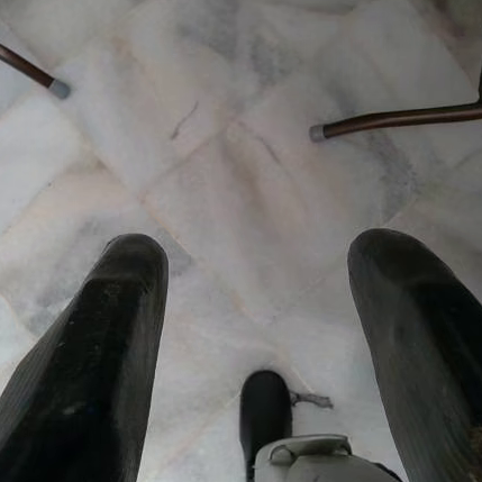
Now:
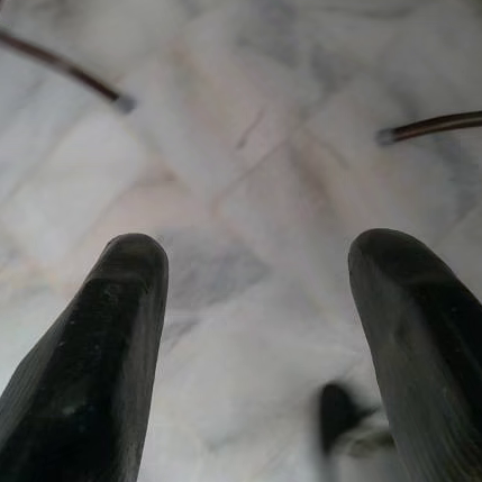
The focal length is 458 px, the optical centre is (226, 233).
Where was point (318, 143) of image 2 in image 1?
[252, 136]
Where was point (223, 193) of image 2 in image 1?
[152, 183]
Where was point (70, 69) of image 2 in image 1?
[5, 51]
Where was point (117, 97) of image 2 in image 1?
[51, 83]
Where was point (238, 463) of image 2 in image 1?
[150, 448]
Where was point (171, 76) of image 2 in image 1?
[109, 64]
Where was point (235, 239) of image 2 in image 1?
[161, 230]
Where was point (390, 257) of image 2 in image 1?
on the gripper
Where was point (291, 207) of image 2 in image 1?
[218, 199]
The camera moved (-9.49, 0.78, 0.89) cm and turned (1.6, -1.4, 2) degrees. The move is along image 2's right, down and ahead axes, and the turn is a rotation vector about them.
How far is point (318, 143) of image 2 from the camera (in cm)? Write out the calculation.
Same point in image 1: (252, 136)
Lens distortion: small
Corrected for the turn = (252, 136) rotated by (-1.6, 1.4, -2) degrees = (260, 148)
Disparity in x = 260 - 318 = -58 px
Pixels from centre = 260 - 226 = 34 px
Depth = (focal length * move right - pixels from centre * move ahead) / disparity = (458 * (-9.49) - 34 * 0.89) / (-58) = (-4346.42 - 30.26) / (-58) = -4376.68 / (-58) = 75.5 cm
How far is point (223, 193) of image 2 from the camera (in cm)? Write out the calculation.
Same point in image 1: (152, 183)
Lens distortion: small
Corrected for the turn = (152, 183) rotated by (-1.6, 1.4, -2) degrees = (162, 198)
Disparity in x = 162 - 223 = -61 px
Pixels from centre = 162 - 226 = -64 px
Depth = (focal length * move right - pixels from centre * move ahead) / disparity = (458 * (-9.49) - (-64) * 0.89) / (-61) = (-4346.42 - (-56.96)) / (-61) = -4289.46 / (-61) = 70.3 cm
